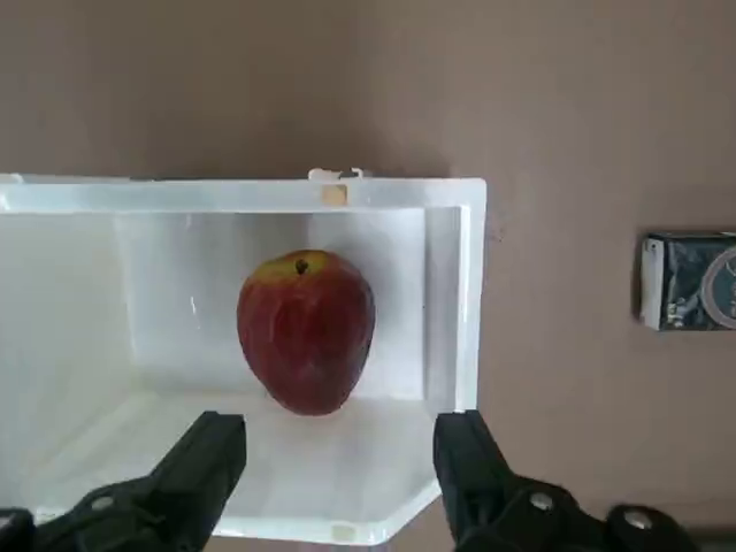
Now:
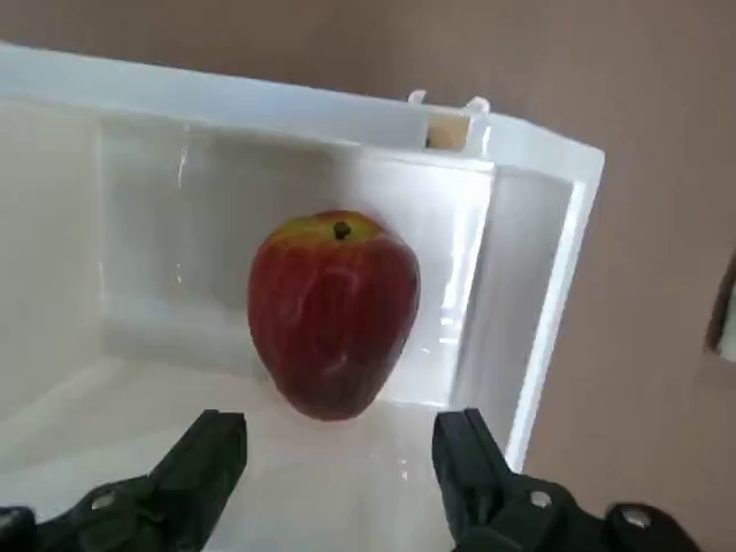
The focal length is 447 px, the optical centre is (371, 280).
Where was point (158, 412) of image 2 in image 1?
[183, 428]
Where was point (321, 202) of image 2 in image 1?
[292, 245]
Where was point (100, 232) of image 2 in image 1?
[125, 291]
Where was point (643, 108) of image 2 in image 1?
[537, 135]
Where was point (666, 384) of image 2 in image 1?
[606, 359]
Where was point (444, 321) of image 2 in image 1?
[406, 327]
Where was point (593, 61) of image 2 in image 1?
[490, 105]
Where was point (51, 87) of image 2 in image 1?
[80, 204]
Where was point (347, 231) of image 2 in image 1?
[305, 266]
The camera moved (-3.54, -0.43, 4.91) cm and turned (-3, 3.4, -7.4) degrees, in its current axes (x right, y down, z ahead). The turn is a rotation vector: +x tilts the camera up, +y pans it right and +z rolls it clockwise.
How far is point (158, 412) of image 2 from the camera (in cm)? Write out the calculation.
In image 1: (183, 428)
Lens distortion: small
With the camera's turn undone = (183, 428) rotated by (3, -3.4, 7.4) degrees = (138, 379)
Parallax in y = 379 − 412 = -33 px
Pixels from centre = 379 − 280 = 99 px
Depth = (focal length × move down − pixels from centre × move ahead) ÷ parallax = (447 × (-0.43) − 99 × 4.91) ÷ (-33) = (-192.21 − 486.09) ÷ (-33) = -678.3 ÷ (-33) = 20.6 cm
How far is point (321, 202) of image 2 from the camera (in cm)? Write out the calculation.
In image 1: (292, 245)
Lens distortion: small
With the camera's turn undone = (292, 245) rotated by (3, -3.4, 7.4) degrees = (271, 209)
Parallax in x = 271 − 321 = -50 px
Pixels from centre = 271 − 371 = -100 px
Depth = (focal length × move right − pixels from centre × move ahead) ÷ parallax = (447 × (-3.54) − (-100) × 4.91) ÷ (-50) = (-1582.38 − (-491)) ÷ (-50) = -1091.38 ÷ (-50) = 21.8 cm
